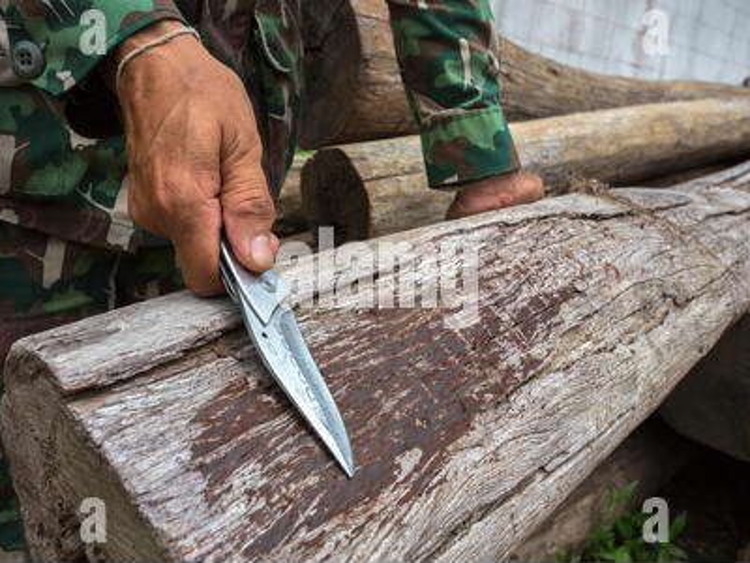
[request] How far back from the lens is the green plant at (627, 537)?
[reply] 40.0 inches
